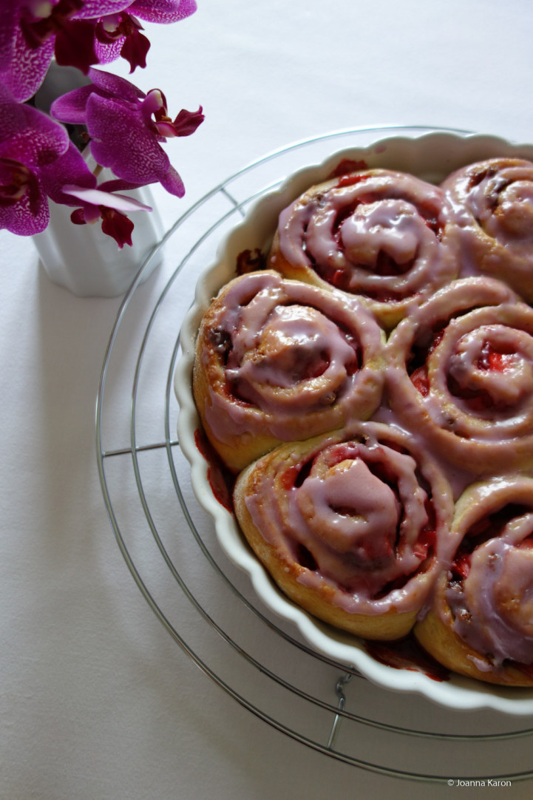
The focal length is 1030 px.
Looking through the camera, the glazed sweet roll seen at (350, 526) is about 44.5 cm away.
Of the white vase seen at (98, 249) and the purple orchid flower seen at (127, 128), the more remote from the camera is the white vase.
In the depth comparison of the orchid petal seen at (124, 142) and point (86, 425), the closer one is the orchid petal seen at (124, 142).
Comparing point (8, 259) with point (321, 313), the object at greater depth is point (8, 259).
Measured from the camera, point (531, 91) is 65.0 cm away.
Between point (321, 313) and the orchid petal seen at (124, 142), the distance is 12.4 cm.
